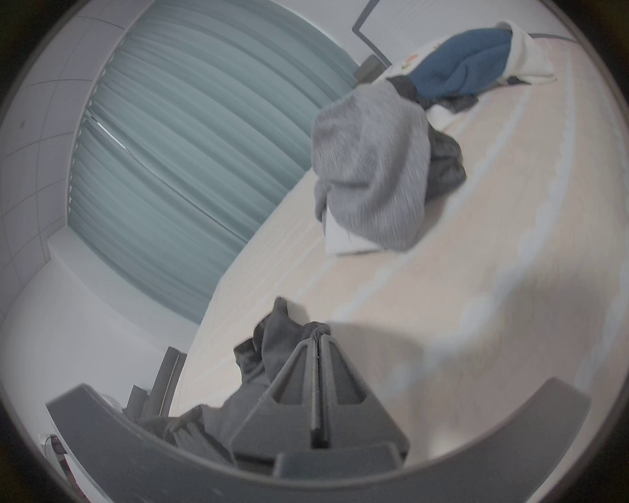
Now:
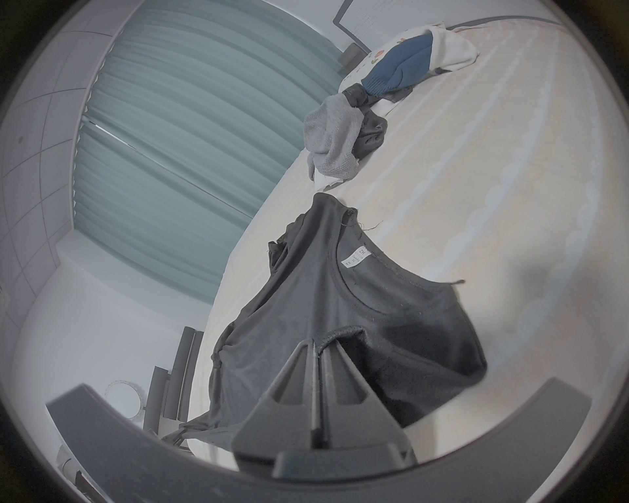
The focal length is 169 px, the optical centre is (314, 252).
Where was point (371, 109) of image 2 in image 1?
[427, 117]
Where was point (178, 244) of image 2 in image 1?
[168, 260]
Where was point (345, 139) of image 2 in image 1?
[404, 162]
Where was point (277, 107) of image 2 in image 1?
[284, 121]
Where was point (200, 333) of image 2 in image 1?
[184, 355]
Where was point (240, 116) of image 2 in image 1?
[243, 127]
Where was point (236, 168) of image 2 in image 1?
[233, 185]
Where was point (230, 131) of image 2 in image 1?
[230, 143]
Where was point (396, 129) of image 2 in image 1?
[488, 156]
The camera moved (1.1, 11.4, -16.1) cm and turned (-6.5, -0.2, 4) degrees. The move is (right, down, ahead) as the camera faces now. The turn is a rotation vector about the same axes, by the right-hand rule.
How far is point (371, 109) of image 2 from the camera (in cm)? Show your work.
Same point in image 1: (427, 117)
Lens distortion: too large to triangulate
Estimated depth ≈ 32.1 cm
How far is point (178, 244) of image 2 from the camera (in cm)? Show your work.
Same point in image 1: (168, 260)
Lens distortion: too large to triangulate
Estimated depth ≈ 161.6 cm
